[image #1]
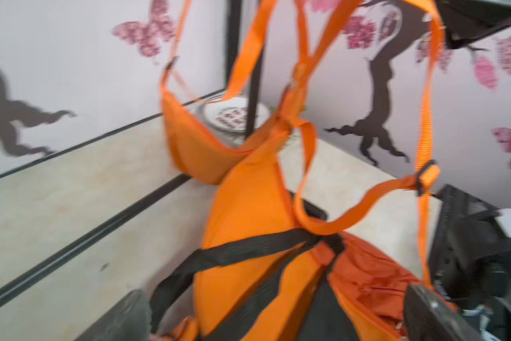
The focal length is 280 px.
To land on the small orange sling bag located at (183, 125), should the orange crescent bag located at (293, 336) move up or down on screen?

Up.

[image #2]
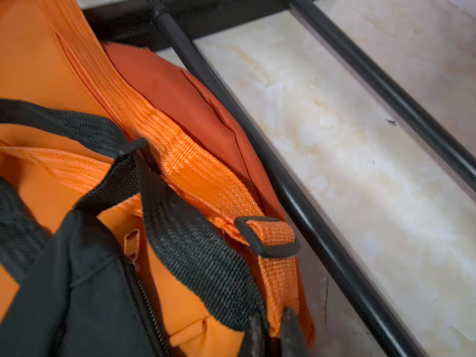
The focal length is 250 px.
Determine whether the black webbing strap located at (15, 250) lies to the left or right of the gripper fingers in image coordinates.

Left.

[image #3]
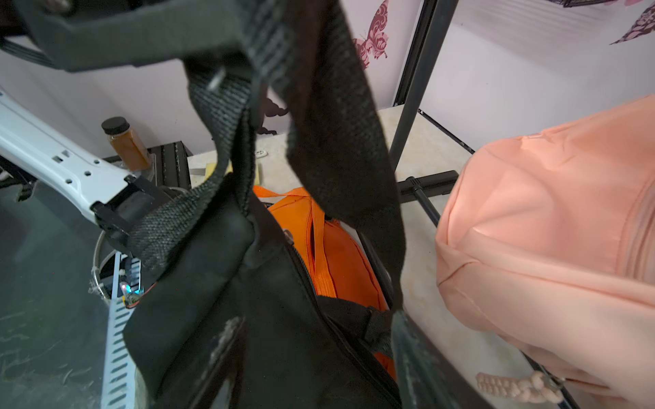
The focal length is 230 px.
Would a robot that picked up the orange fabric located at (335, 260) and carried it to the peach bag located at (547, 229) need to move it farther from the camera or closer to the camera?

Closer.

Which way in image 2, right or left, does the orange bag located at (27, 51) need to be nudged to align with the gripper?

Right.

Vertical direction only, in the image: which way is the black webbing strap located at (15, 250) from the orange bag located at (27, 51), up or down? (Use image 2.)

Down.

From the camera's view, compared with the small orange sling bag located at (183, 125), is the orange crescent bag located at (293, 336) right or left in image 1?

Right.

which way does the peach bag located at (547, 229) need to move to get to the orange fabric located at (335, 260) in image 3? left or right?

Left.

